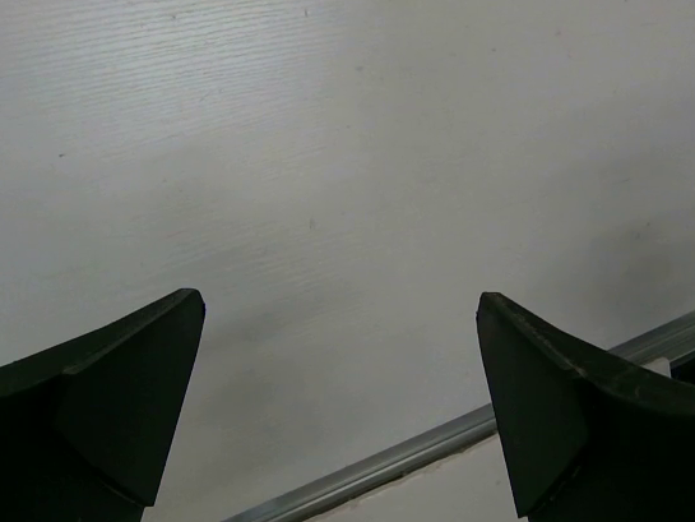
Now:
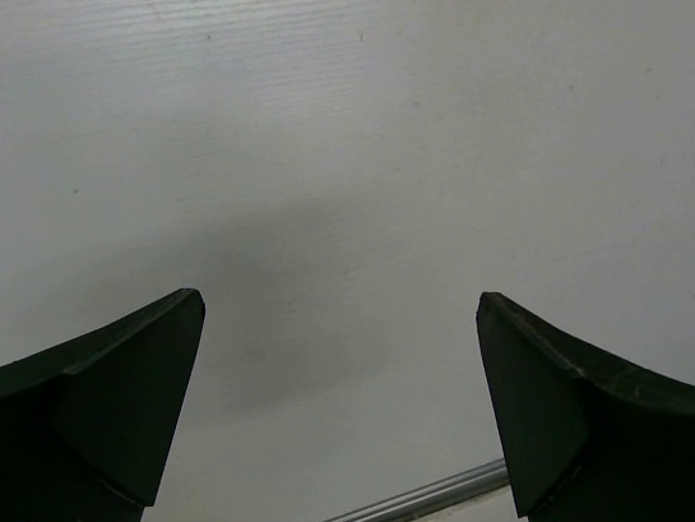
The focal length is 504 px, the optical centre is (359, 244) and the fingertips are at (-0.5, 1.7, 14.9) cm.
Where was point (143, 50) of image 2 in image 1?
[118, 29]
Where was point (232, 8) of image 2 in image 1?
out of view
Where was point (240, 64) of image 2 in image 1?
[202, 38]
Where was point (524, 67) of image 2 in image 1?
[450, 34]
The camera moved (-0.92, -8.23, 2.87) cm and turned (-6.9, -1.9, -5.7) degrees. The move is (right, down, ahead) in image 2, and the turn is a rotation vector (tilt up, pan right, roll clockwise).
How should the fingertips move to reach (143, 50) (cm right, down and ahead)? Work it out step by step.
Match in image 1: (118, 29)
Lens distortion: small
With the camera's turn undone = (118, 29) rotated by (6.9, 1.9, 5.7) degrees = (150, -67)
Disparity in y = -67 - 50 = -117 px
Pixels from centre = -67 - 244 = -311 px
Depth = (focal length * move down - pixels from centre * move ahead) / disparity = (504 * (-8.23) - (-311) * 2.87) / (-117) = (-4147.92 - (-892.57)) / (-117) = -3255.35 / (-117) = 27.8 cm
Right of the camera ~ -12.1 cm
Down from the camera ~ -10.9 cm
From the fingertips = (right, down, depth) - fingertips = (-12.1, -10.9, 27.8) - (-0.5, 1.7, 14.9) = (-11.6, -12.6, 12.9) cm
Would the fingertips close on that exact spot? no
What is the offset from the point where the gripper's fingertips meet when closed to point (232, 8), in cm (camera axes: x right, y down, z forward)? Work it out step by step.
Match in image 1: out of view, so can't triangulate
Depth by eye ~ 28.2 cm
Right of the camera = (x - centre x) * depth / focal length = (232 - 359) * 28.2 / 504 = -7.1 cm
Down from the camera = (y - centre y) * depth / focal length = (8 - 244) * 28.2 / 504 = -13.2 cm
From the fingertips = (right, down, depth) - fingertips = (-7.1, -13.2, 28.2) - (-0.5, 1.7, 14.9) = (-6.6, -14.9, 13.3) cm
Would the fingertips close on that exact spot? no
